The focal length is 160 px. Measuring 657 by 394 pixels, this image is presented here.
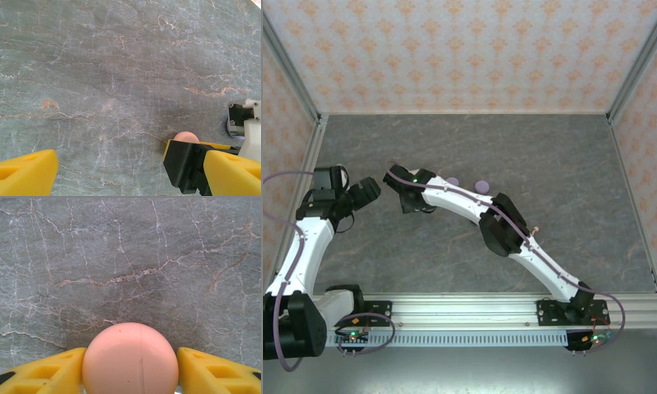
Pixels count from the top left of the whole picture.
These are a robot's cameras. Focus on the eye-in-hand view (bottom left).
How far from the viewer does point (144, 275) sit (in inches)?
3.59

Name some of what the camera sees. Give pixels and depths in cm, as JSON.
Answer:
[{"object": "worktop", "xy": [122, 259], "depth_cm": 9.1}]

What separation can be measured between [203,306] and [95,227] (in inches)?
3.01

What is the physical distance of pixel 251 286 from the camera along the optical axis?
8.9cm

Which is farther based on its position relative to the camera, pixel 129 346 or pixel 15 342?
pixel 15 342

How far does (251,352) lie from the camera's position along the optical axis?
0.092m

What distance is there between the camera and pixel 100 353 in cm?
7.4

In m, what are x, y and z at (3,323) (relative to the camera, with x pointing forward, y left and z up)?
(0.096, 0.078, -0.017)

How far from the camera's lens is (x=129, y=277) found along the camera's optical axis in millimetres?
92

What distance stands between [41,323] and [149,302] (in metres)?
0.066

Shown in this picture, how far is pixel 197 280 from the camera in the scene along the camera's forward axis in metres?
0.090

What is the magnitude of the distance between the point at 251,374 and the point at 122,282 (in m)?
0.071

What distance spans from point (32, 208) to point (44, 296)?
51mm

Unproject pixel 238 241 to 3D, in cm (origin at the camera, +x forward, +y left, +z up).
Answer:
(8.8, -6.0, 2.9)

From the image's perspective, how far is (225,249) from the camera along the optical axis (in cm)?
8.9

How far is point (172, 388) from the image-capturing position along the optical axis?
0.075m

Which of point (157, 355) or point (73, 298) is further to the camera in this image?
point (73, 298)
